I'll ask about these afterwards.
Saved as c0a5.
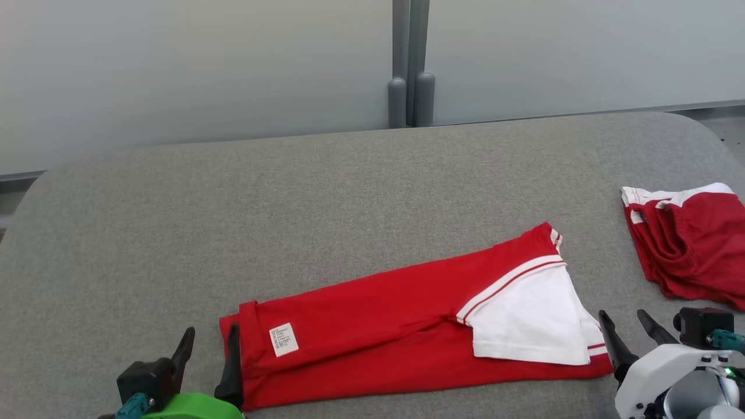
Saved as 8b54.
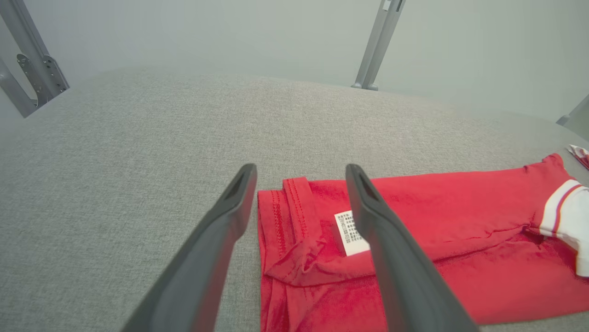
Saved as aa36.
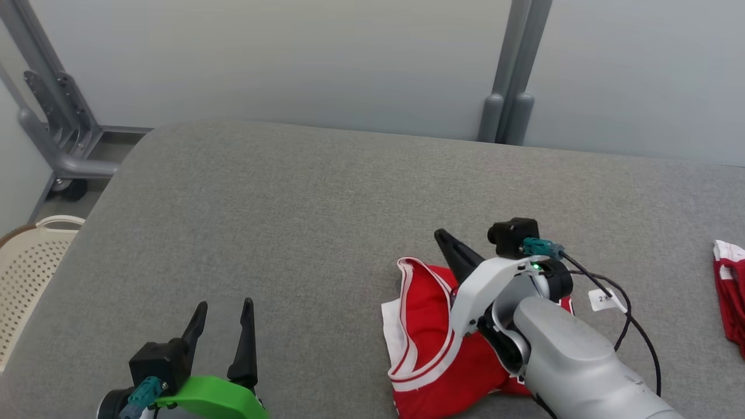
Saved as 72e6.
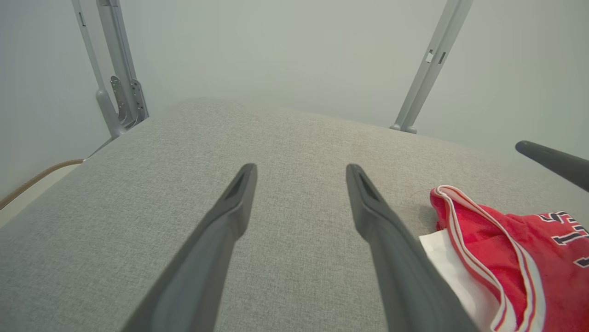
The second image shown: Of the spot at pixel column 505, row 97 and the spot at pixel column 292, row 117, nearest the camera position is the spot at pixel column 292, row 117.
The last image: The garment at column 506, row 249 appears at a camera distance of 21.3 cm.
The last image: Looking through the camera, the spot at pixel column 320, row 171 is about 31.4 cm away.
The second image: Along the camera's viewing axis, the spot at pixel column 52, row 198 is 18.2 cm out.
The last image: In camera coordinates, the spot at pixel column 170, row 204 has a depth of 24.1 cm.
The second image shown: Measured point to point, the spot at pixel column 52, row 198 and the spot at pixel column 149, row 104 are 15.3 cm apart.
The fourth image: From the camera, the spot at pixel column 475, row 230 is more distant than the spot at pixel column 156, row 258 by 3.5 cm.
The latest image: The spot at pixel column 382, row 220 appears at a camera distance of 8.0 cm.
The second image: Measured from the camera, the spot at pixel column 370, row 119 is 33.5 cm away.
